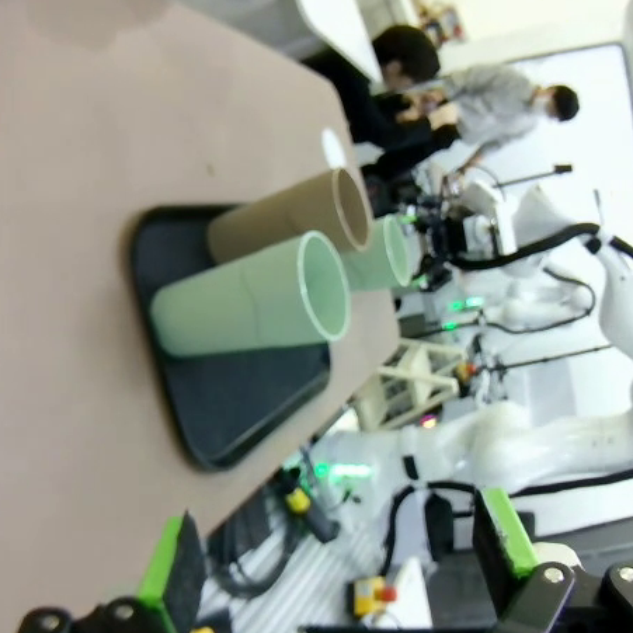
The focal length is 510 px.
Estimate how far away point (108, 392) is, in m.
0.39
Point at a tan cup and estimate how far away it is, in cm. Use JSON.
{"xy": [329, 202], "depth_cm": 46.7}
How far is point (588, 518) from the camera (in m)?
2.78
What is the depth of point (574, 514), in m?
2.83
